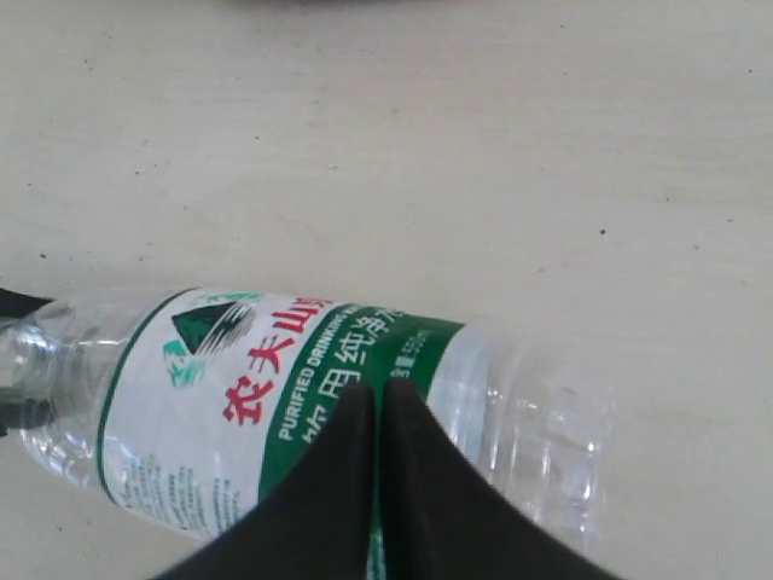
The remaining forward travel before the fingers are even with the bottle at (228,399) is 1.8 cm.
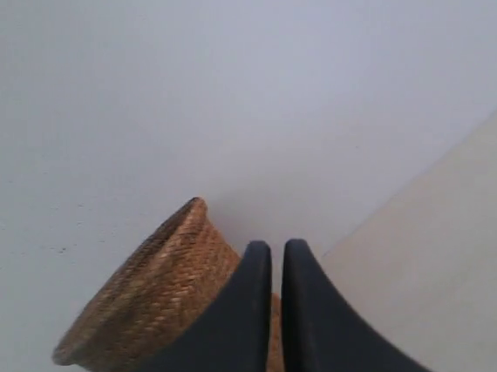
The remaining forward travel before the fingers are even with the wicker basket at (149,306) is 25.7 cm.
